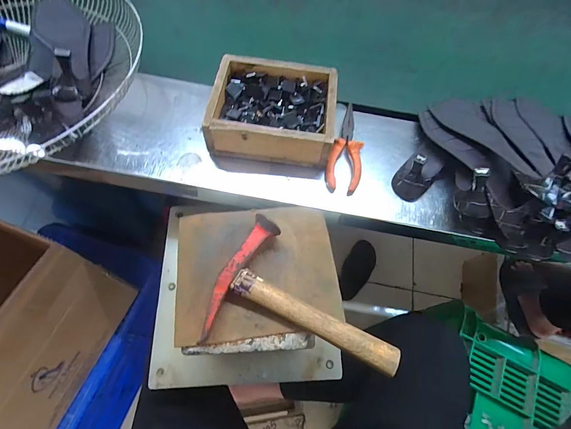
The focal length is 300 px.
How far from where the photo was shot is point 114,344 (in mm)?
795

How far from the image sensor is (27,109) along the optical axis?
16.23 inches

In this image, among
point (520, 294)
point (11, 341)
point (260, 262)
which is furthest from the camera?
point (520, 294)

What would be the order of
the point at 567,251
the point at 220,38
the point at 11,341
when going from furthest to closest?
the point at 220,38 → the point at 11,341 → the point at 567,251

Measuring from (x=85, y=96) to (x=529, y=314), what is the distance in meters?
1.193

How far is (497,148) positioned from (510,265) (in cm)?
71.0

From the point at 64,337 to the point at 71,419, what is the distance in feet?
0.833

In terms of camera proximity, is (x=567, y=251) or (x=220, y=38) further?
(x=220, y=38)

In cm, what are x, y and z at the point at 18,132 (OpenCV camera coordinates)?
(-41.6, -12.7, 46.9)

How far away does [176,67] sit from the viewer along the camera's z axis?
65.2 cm

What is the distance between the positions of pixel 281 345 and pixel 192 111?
1.279ft

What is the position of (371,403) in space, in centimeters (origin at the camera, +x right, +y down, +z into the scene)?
(13.8, 30.4, 48.5)

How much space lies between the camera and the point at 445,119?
1.627 feet

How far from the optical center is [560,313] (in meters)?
1.081

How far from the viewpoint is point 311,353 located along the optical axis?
18.01 inches

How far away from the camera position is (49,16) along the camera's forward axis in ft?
1.738

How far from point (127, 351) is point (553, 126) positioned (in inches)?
43.53

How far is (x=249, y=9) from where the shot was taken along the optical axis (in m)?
0.707

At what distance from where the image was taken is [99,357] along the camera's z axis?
770mm

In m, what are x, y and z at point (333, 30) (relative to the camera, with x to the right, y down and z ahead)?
(0.117, -0.449, 0.737)

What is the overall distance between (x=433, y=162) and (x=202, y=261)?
0.365m

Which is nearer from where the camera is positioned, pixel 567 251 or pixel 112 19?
pixel 567 251

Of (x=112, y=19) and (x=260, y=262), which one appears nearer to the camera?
(x=260, y=262)
